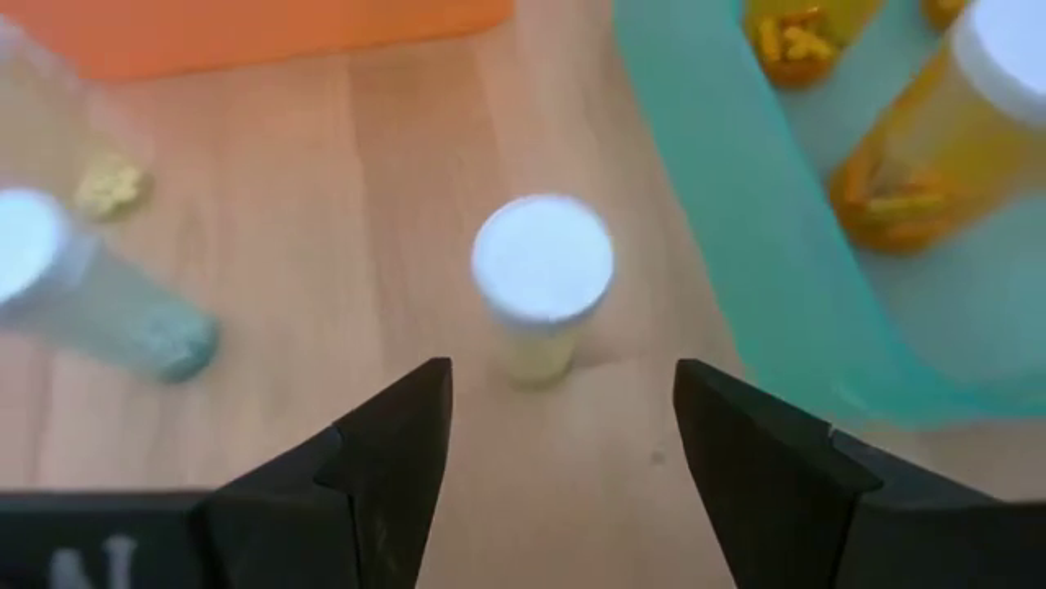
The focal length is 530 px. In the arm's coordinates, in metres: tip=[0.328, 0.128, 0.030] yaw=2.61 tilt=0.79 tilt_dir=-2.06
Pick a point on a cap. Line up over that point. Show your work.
Cap: at (543, 251)
Going straight down, the gripper lands at: (566, 425)
Error right in the picture ≈ -0.005 m
Error up in the picture ≈ 0.020 m
Picture right, in the arm's axes = (cos(yaw), sin(yaw)) = (cos(2.61), sin(2.61)) = (-0.862, 0.507)
Picture up, in the arm's axes = (-sin(yaw), cos(yaw)) = (-0.507, -0.862)
Move = error right × picture right + error up × picture up = -0.005 × (-0.862, 0.507) + 0.020 × (-0.507, -0.862) = (-0.006, -0.020) m
Target = tip + move = (0.328, 0.128) + (-0.006, -0.020) = (0.322, 0.108) m
Length of the move = √((-0.006)² + (-0.020)²) = 0.021 m
Lined up already (within 0.02 m)? 0.021 ≥ 0.02, so no
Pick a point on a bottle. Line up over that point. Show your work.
Bottle: at (945, 157)
Going straight down, the gripper lands at: (566, 425)
Error right in the picture ≈ 0.094 m
Error up in the picture ≈ 0.057 m
Picture right, in the arm's axes = (cos(yaw), sin(yaw)) = (cos(2.61), sin(2.61)) = (-0.862, 0.507)
Picture up, in the arm's axes = (-sin(yaw), cos(yaw)) = (-0.507, -0.862)
Move = error right × picture right + error up × picture up = 0.094 × (-0.862, 0.507) + 0.057 × (-0.507, -0.862) = (-0.110, -0.001) m
Target = tip + move = (0.328, 0.128) + (-0.110, -0.001) = (0.218, 0.127) m
Length of the move = √((-0.110)² + (-0.001)²) = 0.110 m
Lined up already (within 0.02 m)? 0.110 ≥ 0.02, so no
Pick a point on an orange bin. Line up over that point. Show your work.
Orange bin: at (121, 38)
Going straight down, the gripper lands at: (566, 425)
Error right in the picture ≈ -0.146 m
Error up in the picture ≈ 0.123 m
Picture right, in the arm's axes = (cos(yaw), sin(yaw)) = (cos(2.61), sin(2.61)) = (-0.862, 0.507)
Picture up, in the arm's axes = (-sin(yaw), cos(yaw)) = (-0.507, -0.862)
Move = error right × picture right + error up × picture up = -0.146 × (-0.862, 0.507) + 0.123 × (-0.507, -0.862) = (0.063, -0.180) m
Target = tip + move = (0.328, 0.128) + (0.063, -0.180) = (0.391, -0.052) m
Length of the move = √(0.063² + (-0.180)²) = 0.191 m
Lined up already (within 0.02 m)? 0.191 ≥ 0.02, so no
